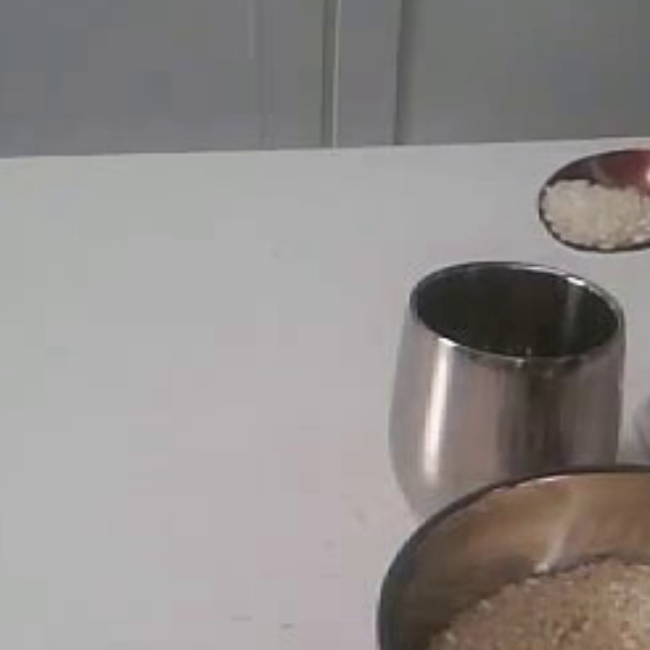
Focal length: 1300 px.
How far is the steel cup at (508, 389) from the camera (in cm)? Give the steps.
Actual size: about 8.2 cm
Edges: (392, 389), (622, 389)
Apparent size = 622 - 392 = 230 px
Depth = focal length * actual size / apparent size = 1300 * 8.2 / 230 = 46.3 cm
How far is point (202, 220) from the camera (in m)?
0.714
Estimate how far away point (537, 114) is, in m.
1.063
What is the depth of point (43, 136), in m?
0.984
